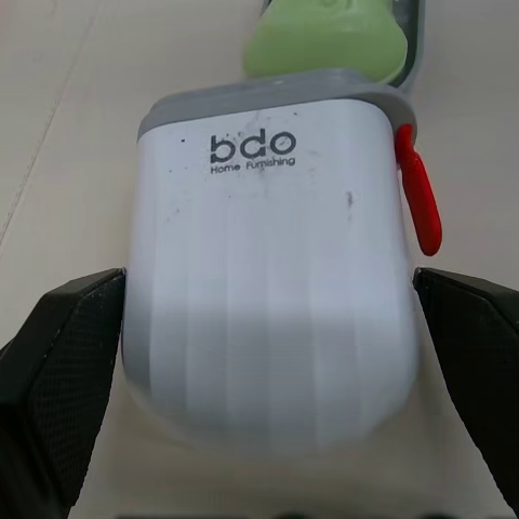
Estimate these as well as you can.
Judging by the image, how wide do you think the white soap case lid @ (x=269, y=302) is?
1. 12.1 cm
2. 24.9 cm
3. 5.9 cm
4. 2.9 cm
3.
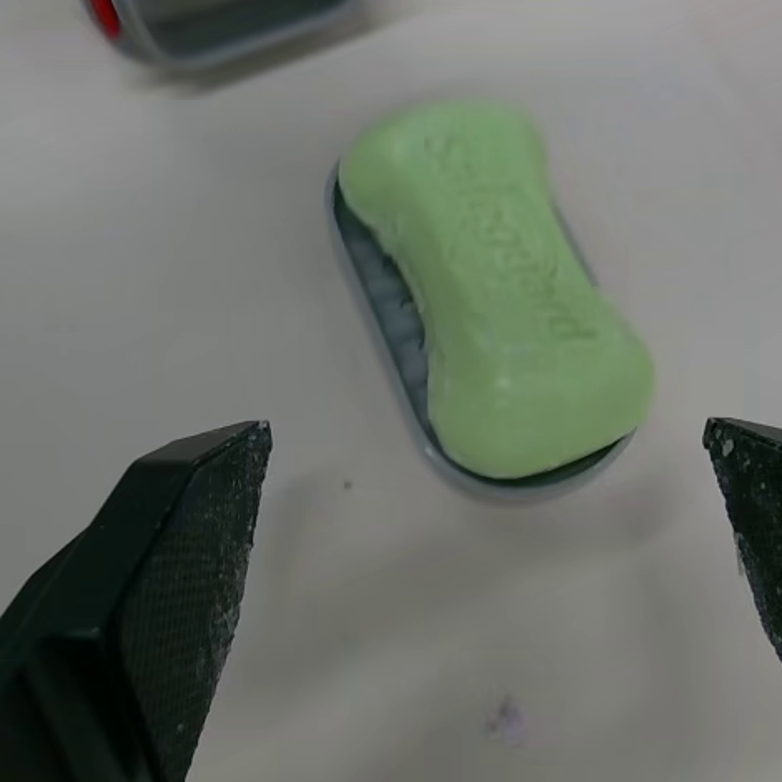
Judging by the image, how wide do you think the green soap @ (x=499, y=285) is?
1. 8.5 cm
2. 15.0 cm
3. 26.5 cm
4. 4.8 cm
4.
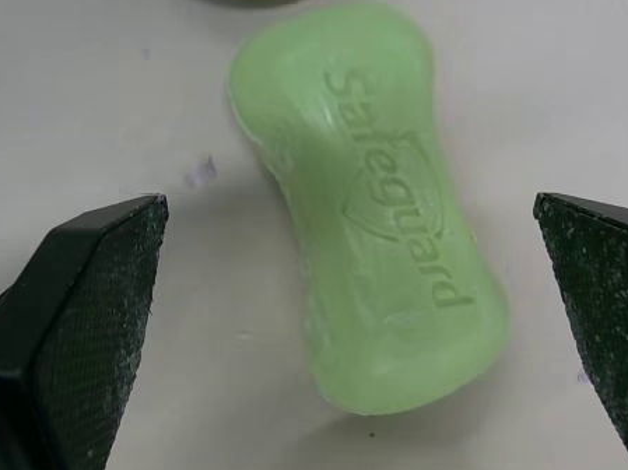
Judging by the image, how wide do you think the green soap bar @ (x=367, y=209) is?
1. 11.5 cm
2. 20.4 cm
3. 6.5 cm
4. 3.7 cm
4.
